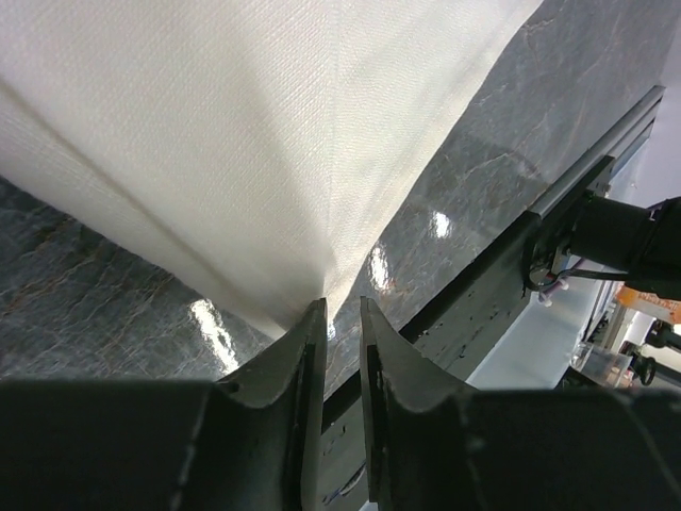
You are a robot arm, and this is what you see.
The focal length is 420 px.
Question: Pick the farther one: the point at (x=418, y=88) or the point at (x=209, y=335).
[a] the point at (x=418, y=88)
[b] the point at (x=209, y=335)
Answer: a

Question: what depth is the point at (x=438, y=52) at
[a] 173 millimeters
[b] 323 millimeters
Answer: a

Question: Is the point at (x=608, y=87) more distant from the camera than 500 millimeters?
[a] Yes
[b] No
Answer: b

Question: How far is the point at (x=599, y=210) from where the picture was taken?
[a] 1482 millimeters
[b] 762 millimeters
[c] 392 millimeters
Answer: c

